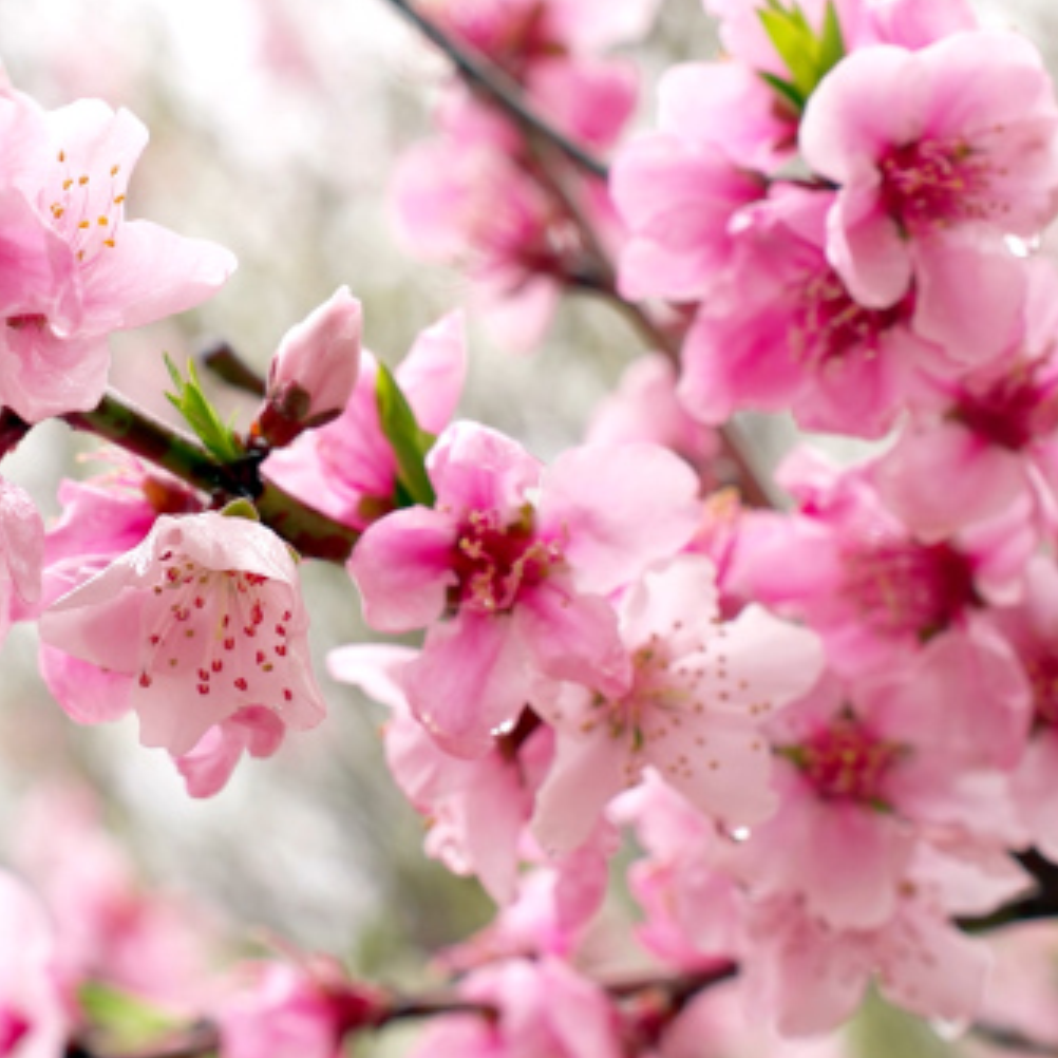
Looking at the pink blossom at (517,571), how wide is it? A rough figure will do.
approximately 4 cm
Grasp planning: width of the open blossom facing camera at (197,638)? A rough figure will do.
approximately 3 cm
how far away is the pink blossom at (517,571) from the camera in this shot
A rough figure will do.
approximately 20 cm
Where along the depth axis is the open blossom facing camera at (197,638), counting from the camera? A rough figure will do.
approximately 19 cm
